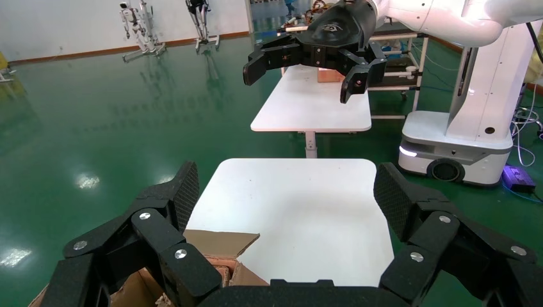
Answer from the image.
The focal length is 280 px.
How far from the camera would you say the bare tabletop at [301, 205] is? Use cm.

81.3 centimetres

How far from the camera would you say the surface at [271, 249] is? Use cm.

69.7 centimetres

How far from the camera would you say the surface at [210, 277] is? Use cm.

7.8 centimetres

How far from the camera would you say the surface at [340, 246] is? Use cm.

69.8 centimetres

